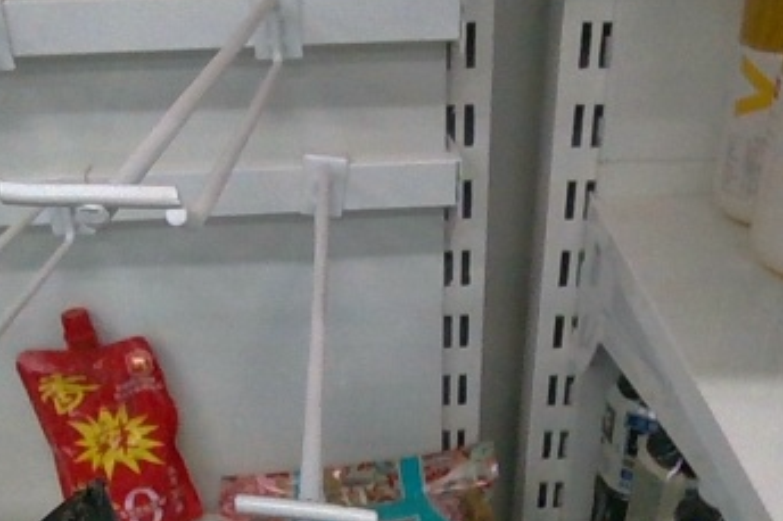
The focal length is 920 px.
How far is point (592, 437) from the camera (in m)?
0.675
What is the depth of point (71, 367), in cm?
59.5
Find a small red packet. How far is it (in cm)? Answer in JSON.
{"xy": [99, 394], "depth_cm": 60.6}
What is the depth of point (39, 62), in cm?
49.7
